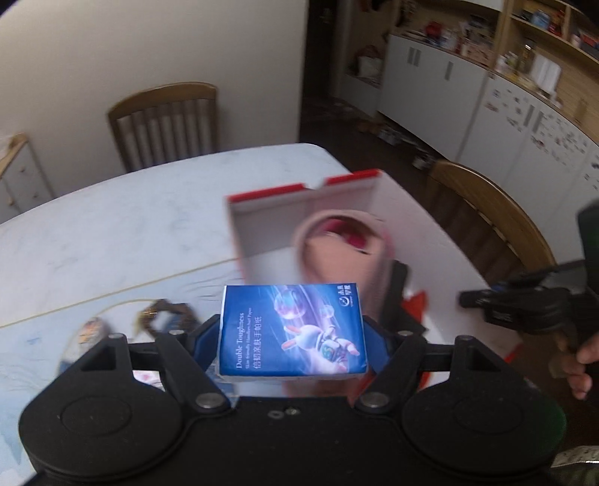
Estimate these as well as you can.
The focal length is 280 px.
### What's the depth of the open red-and-white cardboard box located at 270,198 in this frame (metres)?
approx. 0.312 m

### Camera-to-white table located at 131,217 range (metres)?
approx. 0.419 m

### I want to know how far the blue tissue pack located at 292,329 is from the camera. I need it in metres.
approx. 0.129 m

### how far away is the spot at 203,89 from the camera in this shot
I need it in metres.
approx. 0.877 m

### Please tell me the depth of the spot at 76,285 as seen from the camera. I need it in metres.
approx. 0.323 m

